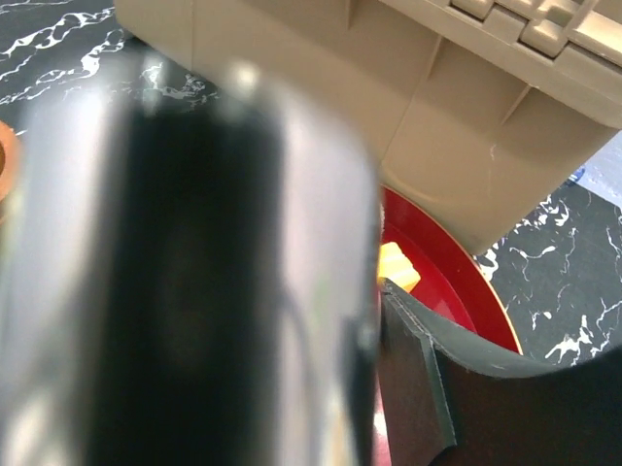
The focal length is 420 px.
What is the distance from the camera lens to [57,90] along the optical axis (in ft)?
1.15

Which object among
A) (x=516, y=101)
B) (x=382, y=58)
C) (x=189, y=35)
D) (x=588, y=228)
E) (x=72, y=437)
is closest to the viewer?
(x=72, y=437)

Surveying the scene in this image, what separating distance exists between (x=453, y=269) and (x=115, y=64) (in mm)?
350

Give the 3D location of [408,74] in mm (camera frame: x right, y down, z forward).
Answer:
(63, -102, 270)

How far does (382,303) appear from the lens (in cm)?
12.4

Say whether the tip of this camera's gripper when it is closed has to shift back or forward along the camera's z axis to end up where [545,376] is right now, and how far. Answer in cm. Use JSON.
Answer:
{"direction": "back", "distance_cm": 10.6}

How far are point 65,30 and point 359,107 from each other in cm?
30.5

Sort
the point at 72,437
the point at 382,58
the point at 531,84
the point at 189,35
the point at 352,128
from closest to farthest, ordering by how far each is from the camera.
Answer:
the point at 72,437 → the point at 531,84 → the point at 382,58 → the point at 352,128 → the point at 189,35

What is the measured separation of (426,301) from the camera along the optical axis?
30.8cm

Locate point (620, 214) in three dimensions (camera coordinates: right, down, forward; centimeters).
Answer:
(31.9, -2.0, 43.3)

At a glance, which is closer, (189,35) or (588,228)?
(189,35)

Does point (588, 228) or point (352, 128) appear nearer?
point (352, 128)

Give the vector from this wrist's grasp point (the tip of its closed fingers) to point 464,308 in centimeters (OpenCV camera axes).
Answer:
(12.0, 3.6, 15.7)

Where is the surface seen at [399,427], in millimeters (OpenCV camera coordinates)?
(22, 49, 104)

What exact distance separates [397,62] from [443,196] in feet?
0.34

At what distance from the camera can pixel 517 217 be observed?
11.42 inches

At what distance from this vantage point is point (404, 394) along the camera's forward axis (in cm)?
10.1

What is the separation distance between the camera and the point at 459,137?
27.7cm

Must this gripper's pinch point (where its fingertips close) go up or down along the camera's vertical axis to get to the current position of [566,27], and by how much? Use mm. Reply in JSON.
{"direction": "up", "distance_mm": 113}

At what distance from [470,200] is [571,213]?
0.18 m

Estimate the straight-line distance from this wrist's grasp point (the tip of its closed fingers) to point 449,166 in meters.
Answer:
0.19

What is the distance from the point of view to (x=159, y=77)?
0.39 m

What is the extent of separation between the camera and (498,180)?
279mm

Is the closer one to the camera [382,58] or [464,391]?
[464,391]

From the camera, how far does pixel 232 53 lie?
1.149 ft

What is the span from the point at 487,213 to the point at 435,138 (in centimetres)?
6.6
